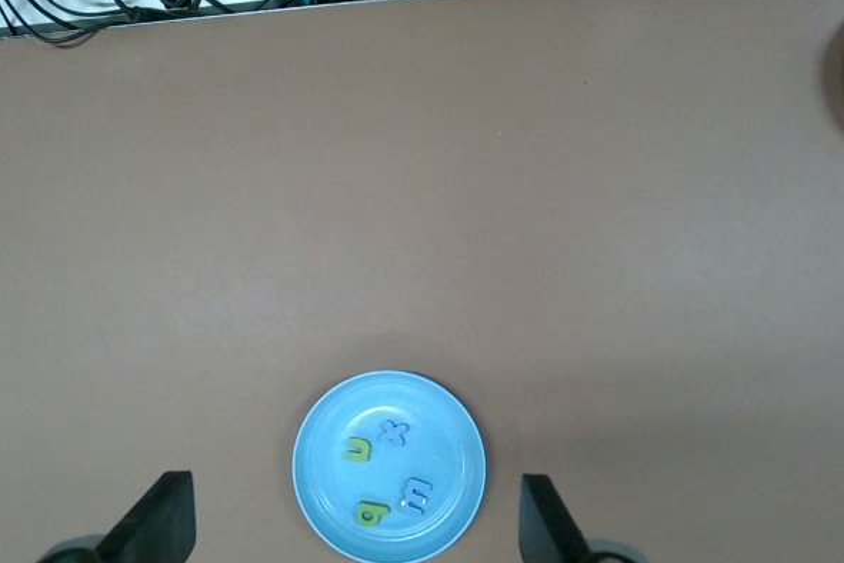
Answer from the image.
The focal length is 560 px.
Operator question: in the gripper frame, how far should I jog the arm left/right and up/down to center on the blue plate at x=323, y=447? left by 6.3 cm and down by 13.6 cm
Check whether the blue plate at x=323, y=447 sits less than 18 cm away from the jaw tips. no
